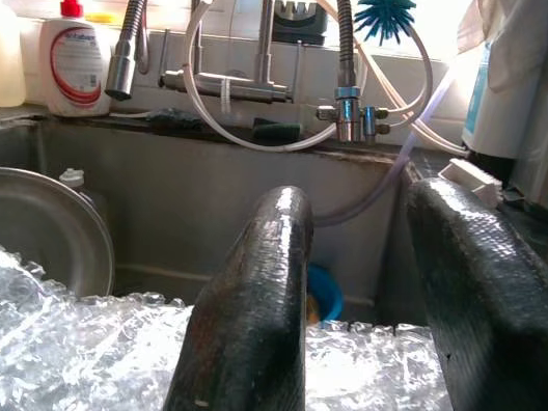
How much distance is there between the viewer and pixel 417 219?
8.7cm

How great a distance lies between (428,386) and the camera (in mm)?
136

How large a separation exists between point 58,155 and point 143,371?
54.3 cm

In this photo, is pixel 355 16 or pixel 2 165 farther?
pixel 2 165

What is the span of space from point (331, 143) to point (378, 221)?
0.398 feet

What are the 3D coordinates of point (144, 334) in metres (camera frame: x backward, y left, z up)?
(-0.157, 0.048, -0.047)

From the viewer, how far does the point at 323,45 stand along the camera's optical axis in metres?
0.561

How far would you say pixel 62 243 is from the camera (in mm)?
414

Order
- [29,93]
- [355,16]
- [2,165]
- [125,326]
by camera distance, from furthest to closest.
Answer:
[29,93] > [2,165] > [355,16] > [125,326]

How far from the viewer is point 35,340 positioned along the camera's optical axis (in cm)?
15.2

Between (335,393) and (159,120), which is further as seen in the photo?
(159,120)

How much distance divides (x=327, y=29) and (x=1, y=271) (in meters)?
0.502

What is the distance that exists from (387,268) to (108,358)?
430 mm

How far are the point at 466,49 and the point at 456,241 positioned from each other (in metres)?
0.532

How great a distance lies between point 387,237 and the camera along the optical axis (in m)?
0.542

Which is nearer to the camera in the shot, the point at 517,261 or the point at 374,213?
the point at 517,261

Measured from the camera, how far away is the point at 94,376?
5.48 inches

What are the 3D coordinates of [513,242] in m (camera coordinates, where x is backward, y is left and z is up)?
(-0.065, -0.039, -0.006)

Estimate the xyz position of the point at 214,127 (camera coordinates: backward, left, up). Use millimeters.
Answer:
(-532, 77, 102)

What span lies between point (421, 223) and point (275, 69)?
0.506 m

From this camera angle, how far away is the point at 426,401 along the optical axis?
0.131 m

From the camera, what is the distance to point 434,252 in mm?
78

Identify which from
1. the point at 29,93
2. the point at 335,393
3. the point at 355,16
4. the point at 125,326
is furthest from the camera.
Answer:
the point at 29,93
